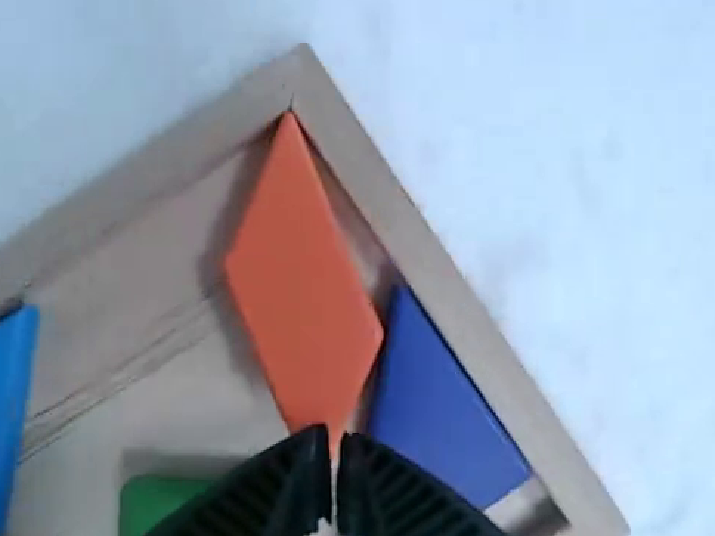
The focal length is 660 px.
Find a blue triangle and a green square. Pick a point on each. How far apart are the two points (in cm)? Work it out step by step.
Blue triangle: at (430, 415), depth ≈ 14.0 cm
Green square: at (151, 498), depth ≈ 13.8 cm
Offset in the image plane ≈ 6.0 cm
Depth offset = 14.0 − 13.8 = 0.2 cm
Straight-line distance = √(offset in the image plane² + depth offset²) = √(6.0² + 0.2²) = 6.0 cm
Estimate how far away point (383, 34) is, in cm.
12.9
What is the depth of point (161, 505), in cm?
13.8
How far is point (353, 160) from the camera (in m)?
0.130
